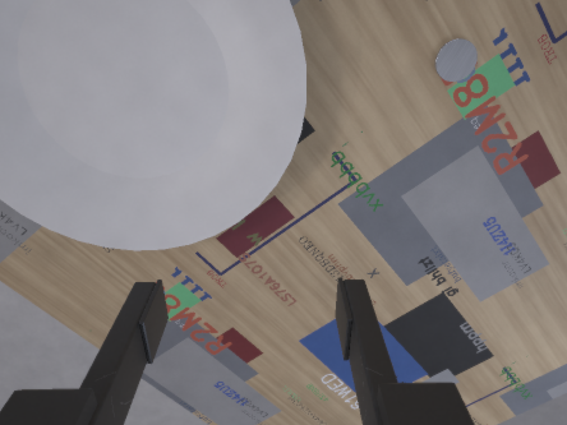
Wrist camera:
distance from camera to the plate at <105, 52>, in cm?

20.5 centimeters

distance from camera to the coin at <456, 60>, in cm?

21.4 centimeters

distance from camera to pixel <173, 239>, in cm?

24.9 centimeters

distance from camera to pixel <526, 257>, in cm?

29.0 centimeters

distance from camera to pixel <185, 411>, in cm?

175.1 centimeters

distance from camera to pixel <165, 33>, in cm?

20.1 centimeters

